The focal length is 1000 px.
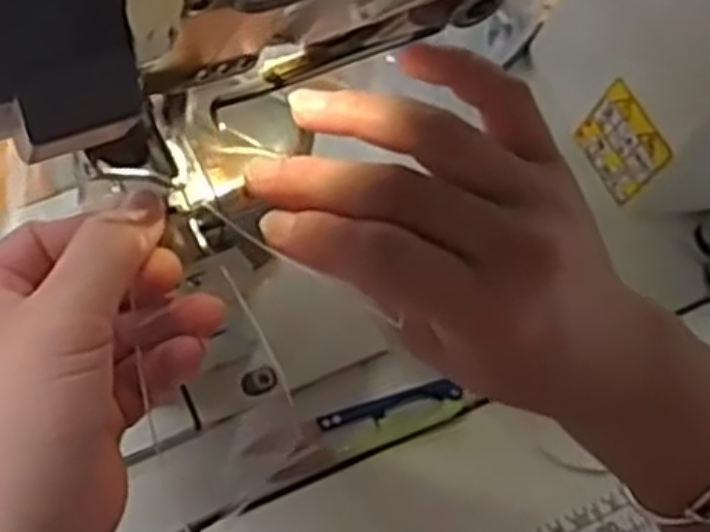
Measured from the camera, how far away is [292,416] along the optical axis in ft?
1.546

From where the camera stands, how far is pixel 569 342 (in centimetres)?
30.2

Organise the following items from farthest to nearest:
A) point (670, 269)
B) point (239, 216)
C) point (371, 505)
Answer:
1. point (670, 269)
2. point (371, 505)
3. point (239, 216)

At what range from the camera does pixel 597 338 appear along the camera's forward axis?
1.016 ft

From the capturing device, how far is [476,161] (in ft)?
0.982

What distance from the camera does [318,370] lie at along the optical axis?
476 millimetres

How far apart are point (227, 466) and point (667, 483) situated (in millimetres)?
192

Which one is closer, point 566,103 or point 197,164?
point 197,164

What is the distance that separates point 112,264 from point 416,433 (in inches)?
8.47

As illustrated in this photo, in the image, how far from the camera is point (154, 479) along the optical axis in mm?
450

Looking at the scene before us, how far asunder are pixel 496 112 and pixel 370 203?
0.054m

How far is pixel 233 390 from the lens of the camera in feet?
1.527

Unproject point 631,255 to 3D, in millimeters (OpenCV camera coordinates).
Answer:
(145, -7, 550)

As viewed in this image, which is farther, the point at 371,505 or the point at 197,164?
the point at 371,505

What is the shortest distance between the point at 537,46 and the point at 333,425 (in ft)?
0.799

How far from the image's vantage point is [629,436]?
1.151 feet

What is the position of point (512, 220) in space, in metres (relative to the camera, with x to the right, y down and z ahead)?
(0.045, -0.013, 0.292)

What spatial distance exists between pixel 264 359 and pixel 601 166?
21.6 centimetres

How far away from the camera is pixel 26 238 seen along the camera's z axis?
310 mm

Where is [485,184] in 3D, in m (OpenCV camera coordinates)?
(0.038, -0.024, 0.299)

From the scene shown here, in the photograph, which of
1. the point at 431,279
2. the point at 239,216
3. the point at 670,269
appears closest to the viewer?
the point at 431,279

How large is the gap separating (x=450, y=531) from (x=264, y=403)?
0.327 feet
